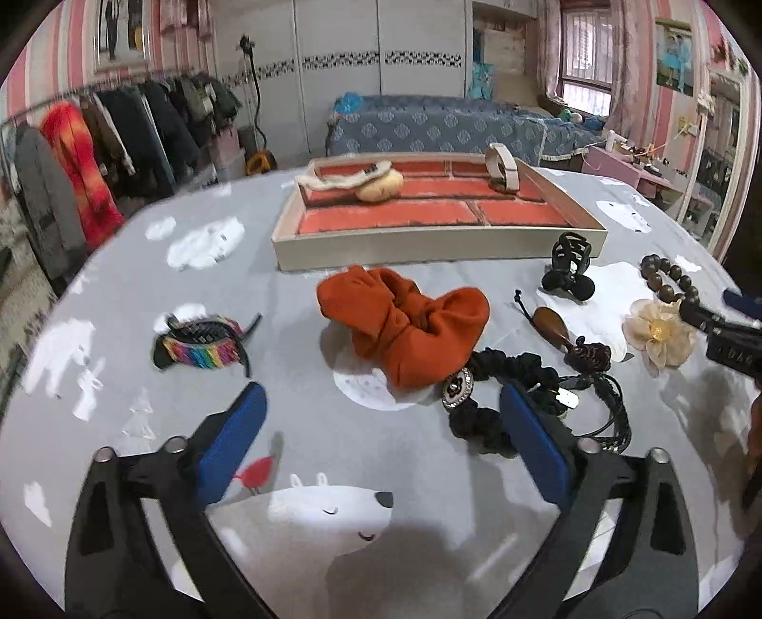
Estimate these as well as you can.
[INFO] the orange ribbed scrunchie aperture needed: 8.3 cm
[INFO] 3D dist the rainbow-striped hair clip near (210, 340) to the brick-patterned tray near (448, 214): 26.6 cm
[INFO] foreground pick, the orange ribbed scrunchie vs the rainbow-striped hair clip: The orange ribbed scrunchie
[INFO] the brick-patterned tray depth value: 31.3 cm
